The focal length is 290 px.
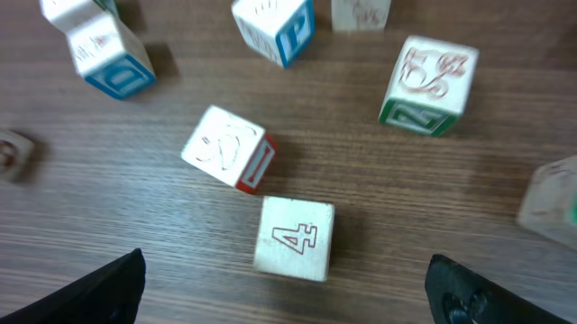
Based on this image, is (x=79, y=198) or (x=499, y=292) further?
(x=79, y=198)

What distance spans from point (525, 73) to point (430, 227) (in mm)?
95

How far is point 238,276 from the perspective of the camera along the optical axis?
0.480 ft

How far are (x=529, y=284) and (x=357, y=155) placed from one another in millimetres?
93

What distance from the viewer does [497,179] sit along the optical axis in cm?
13.8

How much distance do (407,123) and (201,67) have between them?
125 mm

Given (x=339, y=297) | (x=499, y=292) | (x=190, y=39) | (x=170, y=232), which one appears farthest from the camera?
(x=190, y=39)

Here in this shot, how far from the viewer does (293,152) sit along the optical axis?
0.158 meters

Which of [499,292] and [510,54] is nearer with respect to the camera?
[499,292]

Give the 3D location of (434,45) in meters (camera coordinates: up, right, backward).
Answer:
(0.050, 0.064, -0.126)

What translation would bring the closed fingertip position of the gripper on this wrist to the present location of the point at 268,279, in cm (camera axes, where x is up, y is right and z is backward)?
(-2.3, -0.8, -4.9)

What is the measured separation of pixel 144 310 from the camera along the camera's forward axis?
0.150 metres

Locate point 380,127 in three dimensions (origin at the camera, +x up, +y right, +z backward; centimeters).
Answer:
(1.8, 5.0, -15.4)

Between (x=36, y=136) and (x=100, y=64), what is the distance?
0.079 meters

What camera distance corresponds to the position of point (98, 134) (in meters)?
0.181

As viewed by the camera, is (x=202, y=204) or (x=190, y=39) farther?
(x=190, y=39)

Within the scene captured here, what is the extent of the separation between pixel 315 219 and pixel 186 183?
0.083 metres

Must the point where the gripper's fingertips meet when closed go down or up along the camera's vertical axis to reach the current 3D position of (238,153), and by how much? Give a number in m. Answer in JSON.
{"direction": "up", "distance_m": 0.038}

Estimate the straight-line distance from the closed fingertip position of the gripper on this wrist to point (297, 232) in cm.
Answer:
2.4

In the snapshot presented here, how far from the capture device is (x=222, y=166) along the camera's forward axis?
5.11 inches

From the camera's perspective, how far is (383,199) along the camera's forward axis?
0.144m

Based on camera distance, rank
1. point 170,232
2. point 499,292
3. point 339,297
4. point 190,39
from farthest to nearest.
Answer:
point 190,39 > point 170,232 > point 339,297 > point 499,292

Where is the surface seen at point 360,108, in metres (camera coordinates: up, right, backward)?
(0.029, 0.040, -0.158)

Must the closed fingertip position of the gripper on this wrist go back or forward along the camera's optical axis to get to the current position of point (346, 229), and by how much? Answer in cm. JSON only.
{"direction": "forward", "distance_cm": 4.9}

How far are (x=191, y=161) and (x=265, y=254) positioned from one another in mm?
53

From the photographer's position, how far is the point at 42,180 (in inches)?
7.07

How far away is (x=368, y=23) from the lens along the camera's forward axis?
0.162 meters
